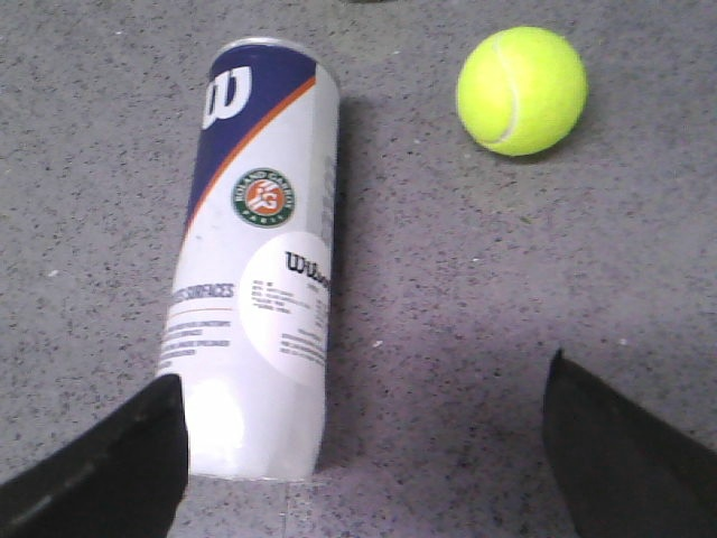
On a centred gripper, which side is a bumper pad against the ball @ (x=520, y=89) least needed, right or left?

left

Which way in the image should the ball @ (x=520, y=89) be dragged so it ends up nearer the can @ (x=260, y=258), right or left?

left

